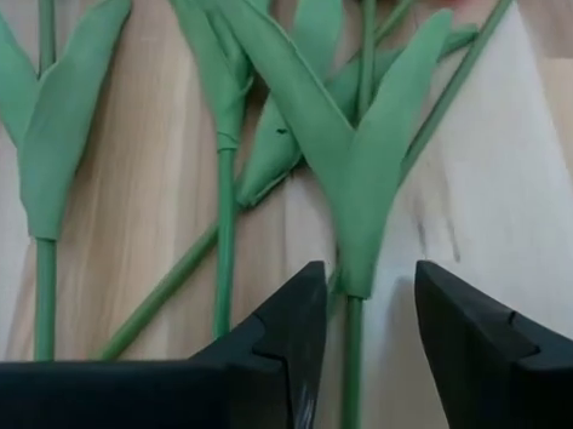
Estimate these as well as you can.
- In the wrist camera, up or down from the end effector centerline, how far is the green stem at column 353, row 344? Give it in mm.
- Down by 16 mm
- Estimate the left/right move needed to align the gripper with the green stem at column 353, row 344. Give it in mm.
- Left by 5 mm
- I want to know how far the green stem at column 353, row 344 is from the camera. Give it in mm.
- Approx. 107 mm
